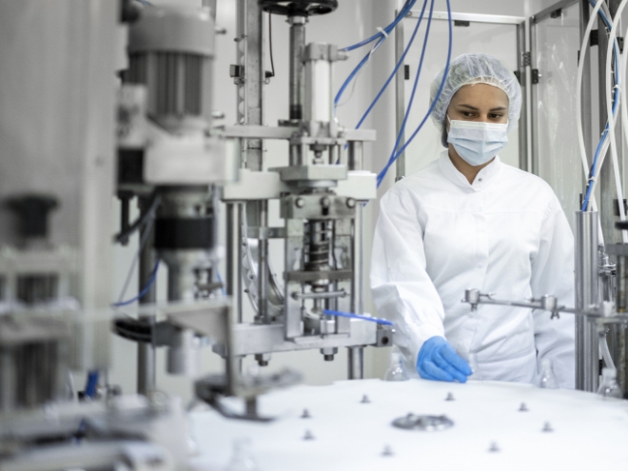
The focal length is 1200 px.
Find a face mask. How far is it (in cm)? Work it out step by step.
Location: (477, 140)
Edges: (447, 136), (506, 143)
Apparent size = sqrt((506 - 447)^2 + (143 - 136)^2) = 59 px
True size ≈ 15.0 cm
Distance = focal length * true size / apparent size = 1200 * 15.0 / 59 = 305.1 cm
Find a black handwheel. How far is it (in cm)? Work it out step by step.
Location: (298, 3)
Edges: (260, 3), (338, 4)
Apparent size = sqrt((338 - 260)^2 + (4 - 3)^2) = 78 px
True size ≈ 14.6 cm
Distance = focal length * true size / apparent size = 1200 * 14.6 / 78 = 224.6 cm
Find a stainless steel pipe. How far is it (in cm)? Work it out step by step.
Location: (586, 299)
Edges: (586, 211), (586, 390)
Apparent size = 390 - 211 = 179 px
True size ≈ 37.4 cm
Distance = focal length * true size / apparent size = 1200 * 37.4 / 179 = 250.7 cm
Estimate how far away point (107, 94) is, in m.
1.768
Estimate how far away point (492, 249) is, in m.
2.985
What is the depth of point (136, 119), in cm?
179.6
